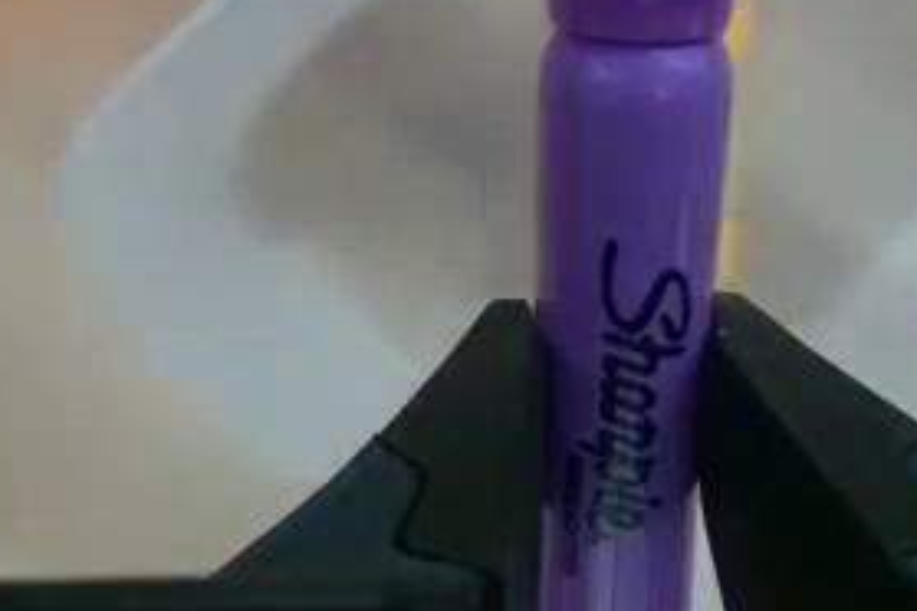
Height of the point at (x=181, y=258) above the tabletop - 0.0 cm
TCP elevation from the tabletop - 11.2 cm
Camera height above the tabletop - 21.9 cm
